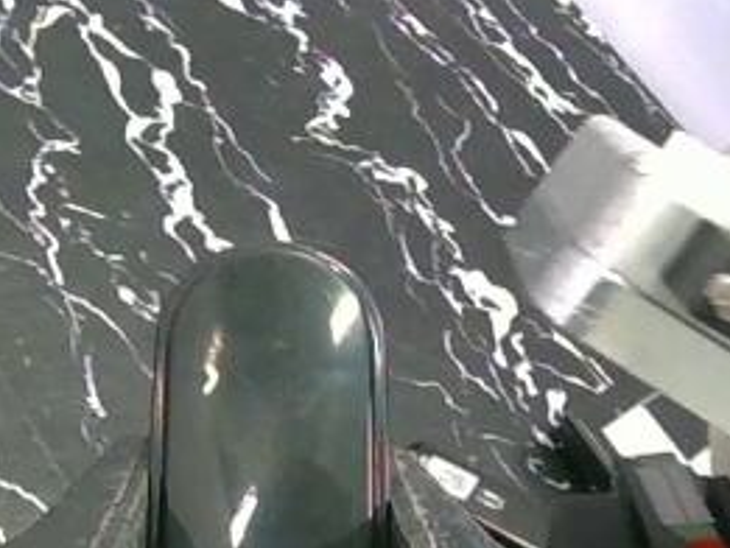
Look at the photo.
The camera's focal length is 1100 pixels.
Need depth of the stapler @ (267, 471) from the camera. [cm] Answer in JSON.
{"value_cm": 11.8}

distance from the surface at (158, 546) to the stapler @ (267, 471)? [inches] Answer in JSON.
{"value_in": 0.6}

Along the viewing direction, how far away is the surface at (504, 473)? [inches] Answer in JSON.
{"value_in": 19.9}

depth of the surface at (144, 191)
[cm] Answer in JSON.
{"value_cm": 49.8}

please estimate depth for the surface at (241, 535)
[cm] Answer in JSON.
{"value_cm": 11.9}

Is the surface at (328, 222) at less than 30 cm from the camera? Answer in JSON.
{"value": false}

